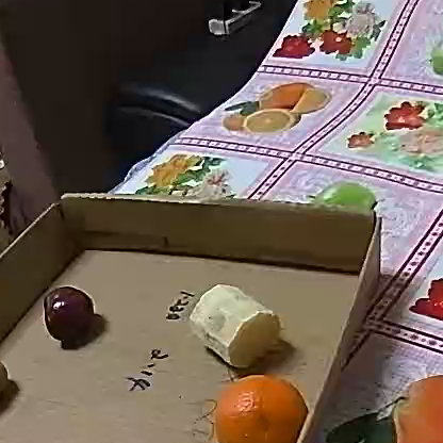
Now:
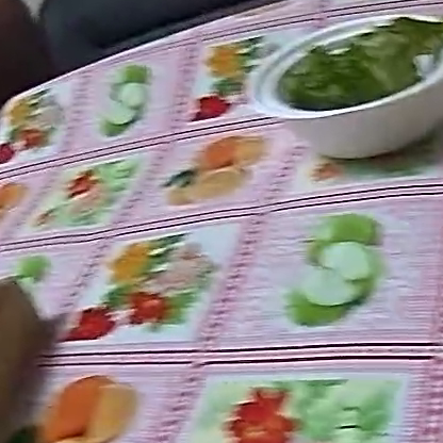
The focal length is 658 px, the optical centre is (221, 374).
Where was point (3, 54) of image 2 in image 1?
out of view
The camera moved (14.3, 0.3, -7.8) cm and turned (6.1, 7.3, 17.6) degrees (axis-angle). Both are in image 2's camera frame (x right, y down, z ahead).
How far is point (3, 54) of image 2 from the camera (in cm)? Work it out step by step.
Same point in image 1: out of view, so can't triangulate
Estimated depth: about 166.4 cm
